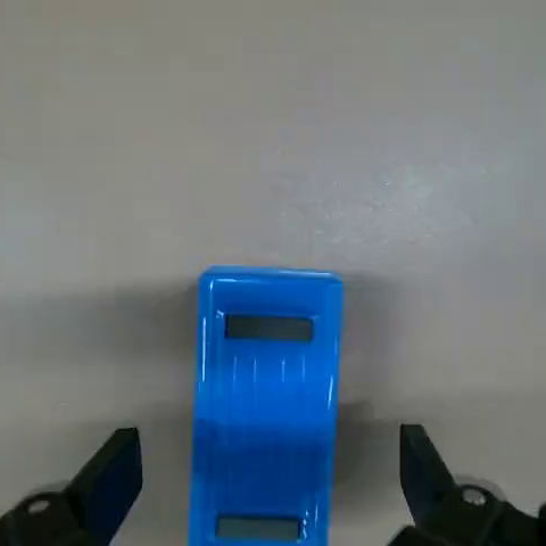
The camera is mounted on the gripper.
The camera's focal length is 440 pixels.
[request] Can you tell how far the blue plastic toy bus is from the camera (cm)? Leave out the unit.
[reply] 15.0
